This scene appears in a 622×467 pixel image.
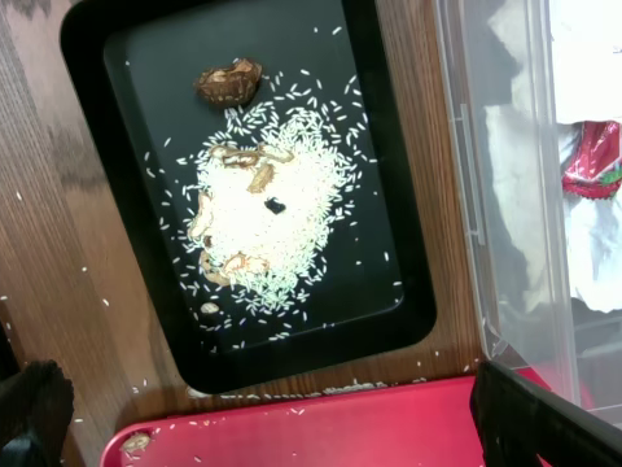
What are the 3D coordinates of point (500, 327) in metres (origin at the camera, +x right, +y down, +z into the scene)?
(0.149, 0.074, 0.346)

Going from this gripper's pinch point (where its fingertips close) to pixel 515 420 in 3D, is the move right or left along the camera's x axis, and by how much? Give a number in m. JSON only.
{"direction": "right", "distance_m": 0.048}

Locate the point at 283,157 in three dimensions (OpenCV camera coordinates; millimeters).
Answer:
(-20, -54, 300)

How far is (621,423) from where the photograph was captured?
0.845ft

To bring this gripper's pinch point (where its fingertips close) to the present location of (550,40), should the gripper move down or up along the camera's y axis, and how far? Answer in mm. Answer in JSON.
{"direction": "up", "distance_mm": 120}

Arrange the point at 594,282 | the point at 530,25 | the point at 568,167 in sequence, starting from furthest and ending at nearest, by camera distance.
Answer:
the point at 594,282
the point at 568,167
the point at 530,25

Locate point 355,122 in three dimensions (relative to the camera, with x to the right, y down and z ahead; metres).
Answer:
(0.031, -0.078, 0.301)

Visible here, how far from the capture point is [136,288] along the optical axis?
316 mm

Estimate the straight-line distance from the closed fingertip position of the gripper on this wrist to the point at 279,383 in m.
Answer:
0.267

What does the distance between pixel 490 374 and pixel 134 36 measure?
11.35 inches

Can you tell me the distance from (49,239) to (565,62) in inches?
14.63

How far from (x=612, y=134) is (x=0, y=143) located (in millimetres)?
414

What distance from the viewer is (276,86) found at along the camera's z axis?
0.949ft

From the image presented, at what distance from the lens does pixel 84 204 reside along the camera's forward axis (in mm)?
296

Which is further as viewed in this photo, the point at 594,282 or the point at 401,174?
the point at 594,282

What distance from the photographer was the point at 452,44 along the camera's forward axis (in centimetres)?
29.4

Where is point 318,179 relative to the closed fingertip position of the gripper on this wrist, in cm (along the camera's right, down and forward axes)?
(1.4, -7.3, 21.2)

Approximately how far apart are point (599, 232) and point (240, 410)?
1.007 feet

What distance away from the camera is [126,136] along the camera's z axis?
0.928 feet

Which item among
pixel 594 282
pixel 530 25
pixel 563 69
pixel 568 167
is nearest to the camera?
pixel 530 25

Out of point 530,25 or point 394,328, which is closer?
point 530,25

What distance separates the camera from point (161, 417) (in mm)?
344

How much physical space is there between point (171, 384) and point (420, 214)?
0.241 m

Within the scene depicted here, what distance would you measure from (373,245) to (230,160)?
0.124m

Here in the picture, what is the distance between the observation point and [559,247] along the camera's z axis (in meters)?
0.226

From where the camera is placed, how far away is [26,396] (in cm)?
7.5
